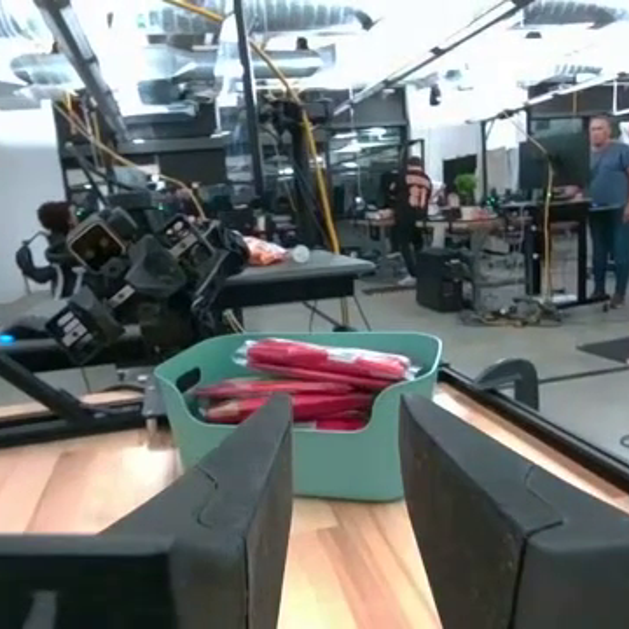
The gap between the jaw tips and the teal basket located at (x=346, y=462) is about 40.0 centimetres.
